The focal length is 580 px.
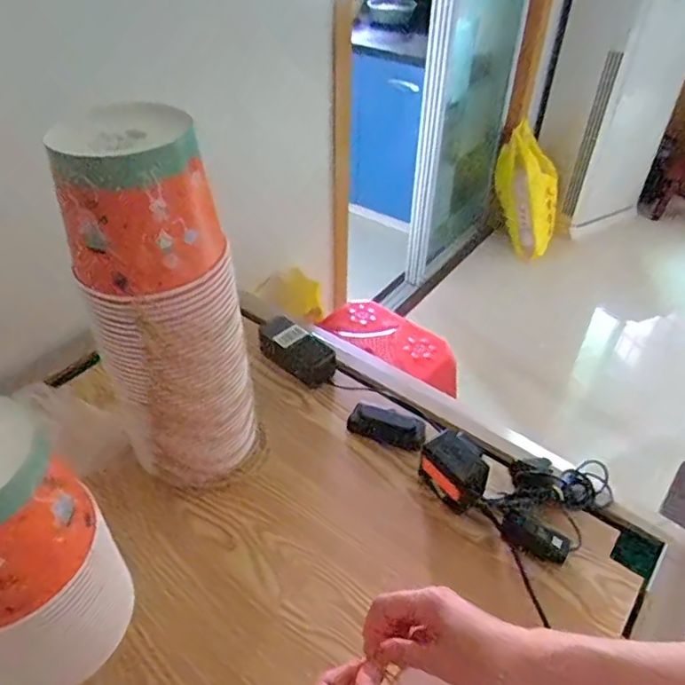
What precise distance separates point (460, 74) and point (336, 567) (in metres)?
1.82

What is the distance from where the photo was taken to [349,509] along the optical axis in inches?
28.91

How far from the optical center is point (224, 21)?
50.89 inches

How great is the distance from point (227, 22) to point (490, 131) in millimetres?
1249

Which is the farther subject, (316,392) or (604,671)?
(316,392)

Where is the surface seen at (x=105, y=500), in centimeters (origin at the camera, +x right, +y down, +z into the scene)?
(-29.8, 19.9, 72.5)

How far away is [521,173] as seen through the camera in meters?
2.36

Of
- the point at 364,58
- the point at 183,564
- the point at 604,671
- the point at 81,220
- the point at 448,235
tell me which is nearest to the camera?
the point at 604,671

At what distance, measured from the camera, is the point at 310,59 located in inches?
51.06

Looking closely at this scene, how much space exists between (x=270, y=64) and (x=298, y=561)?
1121 mm

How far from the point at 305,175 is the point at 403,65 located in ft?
3.11

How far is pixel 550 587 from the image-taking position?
651mm

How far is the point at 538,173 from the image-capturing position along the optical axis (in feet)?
7.63

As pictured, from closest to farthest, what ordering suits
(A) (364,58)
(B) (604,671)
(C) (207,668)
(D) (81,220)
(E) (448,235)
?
(B) (604,671) → (D) (81,220) → (C) (207,668) → (A) (364,58) → (E) (448,235)

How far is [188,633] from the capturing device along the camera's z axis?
61.9cm

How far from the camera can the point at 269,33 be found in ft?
4.19

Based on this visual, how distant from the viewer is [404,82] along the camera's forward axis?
2.25 metres

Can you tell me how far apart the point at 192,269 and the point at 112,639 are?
39.7 cm

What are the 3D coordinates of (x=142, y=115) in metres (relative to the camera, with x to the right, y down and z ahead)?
(-0.195, -0.221, 0.562)

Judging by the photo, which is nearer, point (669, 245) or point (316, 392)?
point (316, 392)

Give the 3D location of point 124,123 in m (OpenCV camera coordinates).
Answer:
(-0.207, -0.208, 0.549)

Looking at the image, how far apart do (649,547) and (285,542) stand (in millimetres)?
442

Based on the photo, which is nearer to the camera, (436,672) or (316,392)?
(436,672)
